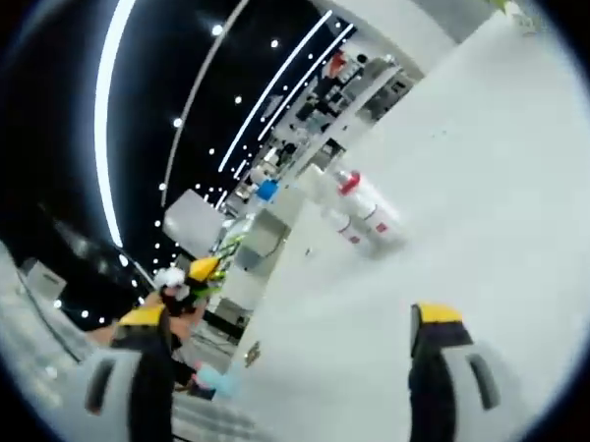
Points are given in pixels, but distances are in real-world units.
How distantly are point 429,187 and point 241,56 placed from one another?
146.69 inches

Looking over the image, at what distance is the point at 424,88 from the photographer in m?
0.58

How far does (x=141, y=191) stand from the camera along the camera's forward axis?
2932 mm

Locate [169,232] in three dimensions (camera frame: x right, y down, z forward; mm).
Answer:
(-2983, 283, 4266)

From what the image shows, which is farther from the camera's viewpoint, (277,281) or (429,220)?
(277,281)

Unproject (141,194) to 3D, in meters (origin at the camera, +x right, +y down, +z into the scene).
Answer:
(-2.835, -0.469, 3.011)

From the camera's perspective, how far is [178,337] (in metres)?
0.25

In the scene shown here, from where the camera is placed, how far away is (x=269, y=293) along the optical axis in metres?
0.63

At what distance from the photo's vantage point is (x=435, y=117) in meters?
0.41

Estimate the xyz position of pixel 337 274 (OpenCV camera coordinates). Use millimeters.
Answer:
(86, 107, 398)

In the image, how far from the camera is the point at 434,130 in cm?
38.4

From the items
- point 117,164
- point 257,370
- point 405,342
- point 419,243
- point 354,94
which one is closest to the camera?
point 405,342

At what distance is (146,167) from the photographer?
8.795 ft

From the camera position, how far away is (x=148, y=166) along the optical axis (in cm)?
274.2

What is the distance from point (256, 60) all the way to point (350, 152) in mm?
3512

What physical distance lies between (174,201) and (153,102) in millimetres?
2813

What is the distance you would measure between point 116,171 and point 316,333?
10.459ft

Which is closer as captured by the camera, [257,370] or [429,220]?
[429,220]

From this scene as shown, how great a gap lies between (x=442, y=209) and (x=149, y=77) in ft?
9.03

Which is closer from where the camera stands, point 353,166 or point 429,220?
point 429,220

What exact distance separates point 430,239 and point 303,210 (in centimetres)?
76.1

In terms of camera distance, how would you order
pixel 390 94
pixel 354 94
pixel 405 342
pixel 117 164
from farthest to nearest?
pixel 354 94
pixel 390 94
pixel 117 164
pixel 405 342

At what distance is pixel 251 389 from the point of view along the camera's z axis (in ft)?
1.05
